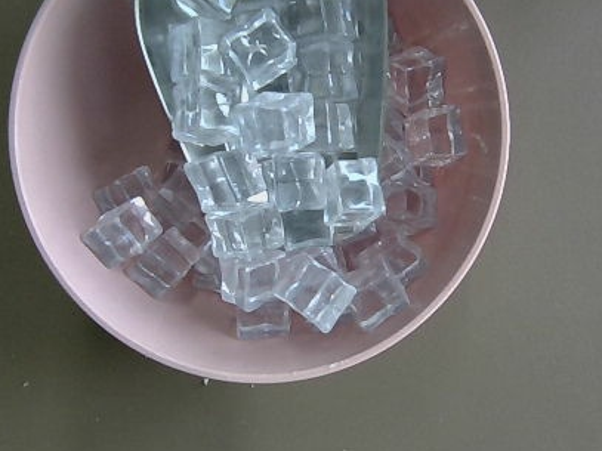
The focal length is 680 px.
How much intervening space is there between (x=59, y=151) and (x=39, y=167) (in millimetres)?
16

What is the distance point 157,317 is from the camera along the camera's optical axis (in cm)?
30.7

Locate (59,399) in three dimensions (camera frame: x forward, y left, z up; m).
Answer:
(0.380, 0.131, -0.095)

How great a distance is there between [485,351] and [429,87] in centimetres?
14.5

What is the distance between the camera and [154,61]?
0.920 feet

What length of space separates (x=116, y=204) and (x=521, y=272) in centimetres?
21.0

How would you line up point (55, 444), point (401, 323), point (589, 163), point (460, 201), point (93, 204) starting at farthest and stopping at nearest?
point (55, 444) > point (589, 163) > point (93, 204) > point (460, 201) > point (401, 323)

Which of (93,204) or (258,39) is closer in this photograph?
(258,39)

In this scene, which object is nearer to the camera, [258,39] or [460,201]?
[258,39]

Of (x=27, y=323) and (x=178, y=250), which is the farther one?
(x=27, y=323)

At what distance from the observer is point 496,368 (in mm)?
362

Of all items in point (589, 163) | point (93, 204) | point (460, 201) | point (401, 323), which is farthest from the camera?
point (589, 163)

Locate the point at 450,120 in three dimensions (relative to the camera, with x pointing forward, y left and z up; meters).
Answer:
(0.310, -0.068, 0.048)

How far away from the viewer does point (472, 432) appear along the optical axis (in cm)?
36.3

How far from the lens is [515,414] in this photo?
36.1 cm

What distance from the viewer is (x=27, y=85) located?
11.18 inches

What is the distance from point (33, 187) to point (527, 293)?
0.811 ft

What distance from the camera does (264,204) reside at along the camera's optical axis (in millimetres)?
281

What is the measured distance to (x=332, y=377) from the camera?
369mm

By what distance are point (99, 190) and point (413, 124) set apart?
0.150 metres

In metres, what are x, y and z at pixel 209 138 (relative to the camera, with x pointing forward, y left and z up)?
(0.282, 0.037, 0.035)

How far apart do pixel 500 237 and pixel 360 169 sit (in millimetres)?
123

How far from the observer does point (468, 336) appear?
1.189 ft
